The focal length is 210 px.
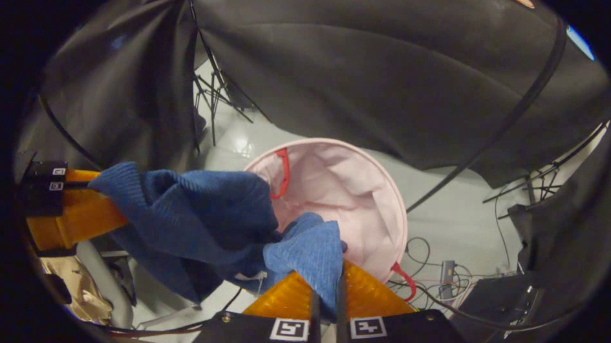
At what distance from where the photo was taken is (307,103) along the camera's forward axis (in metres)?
0.797

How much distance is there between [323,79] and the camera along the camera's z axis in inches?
25.88

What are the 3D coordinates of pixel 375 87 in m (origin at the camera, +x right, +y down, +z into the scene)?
(0.226, -0.320, 0.602)

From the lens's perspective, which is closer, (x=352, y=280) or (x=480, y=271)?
(x=352, y=280)

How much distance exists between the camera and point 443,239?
72.8 cm

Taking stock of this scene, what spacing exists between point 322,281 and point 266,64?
81.0cm

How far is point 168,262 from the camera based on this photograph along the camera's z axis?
0.101 meters

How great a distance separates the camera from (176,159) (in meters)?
0.840

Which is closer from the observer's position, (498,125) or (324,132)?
(498,125)

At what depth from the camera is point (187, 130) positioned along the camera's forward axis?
86.4cm

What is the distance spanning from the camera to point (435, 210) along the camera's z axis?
79.5cm

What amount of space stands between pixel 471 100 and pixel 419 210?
580mm

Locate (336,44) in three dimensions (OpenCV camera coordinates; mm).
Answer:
(82, -441, 513)

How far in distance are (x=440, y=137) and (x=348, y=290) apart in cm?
77.1

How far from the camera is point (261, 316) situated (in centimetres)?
6.6

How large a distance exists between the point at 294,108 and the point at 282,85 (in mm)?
139

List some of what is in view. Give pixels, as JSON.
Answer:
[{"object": "round pink laundry hamper", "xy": [363, 200]}]

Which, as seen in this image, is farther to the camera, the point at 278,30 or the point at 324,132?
the point at 324,132
